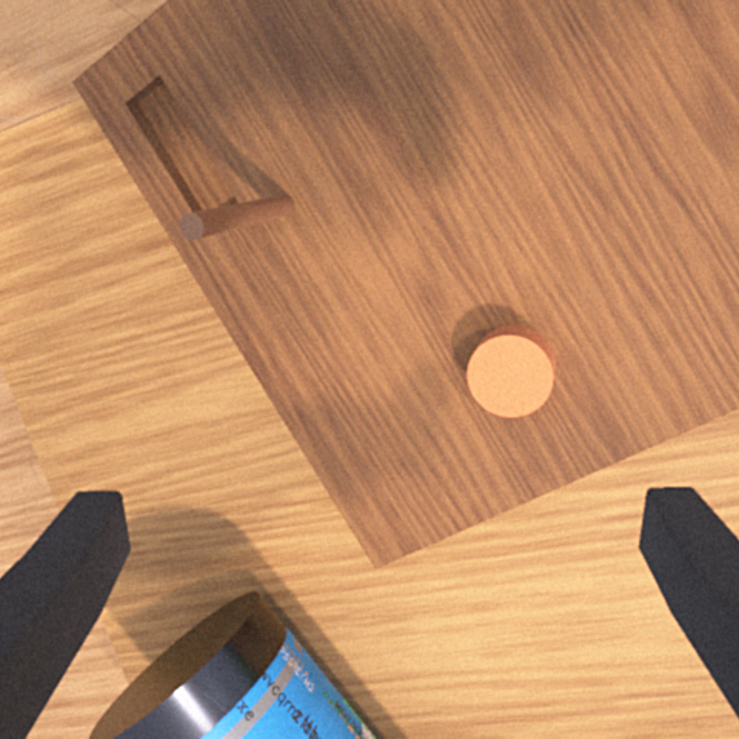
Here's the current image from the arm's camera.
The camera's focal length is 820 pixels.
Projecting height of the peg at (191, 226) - 6.0 cm
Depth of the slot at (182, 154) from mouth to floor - 0.7 cm
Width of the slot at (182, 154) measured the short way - 1.5 cm
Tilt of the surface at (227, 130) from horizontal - 0°
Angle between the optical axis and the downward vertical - 22°
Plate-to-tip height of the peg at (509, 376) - 1.3 cm
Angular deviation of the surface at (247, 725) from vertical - 38°
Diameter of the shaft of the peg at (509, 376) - 2.3 cm
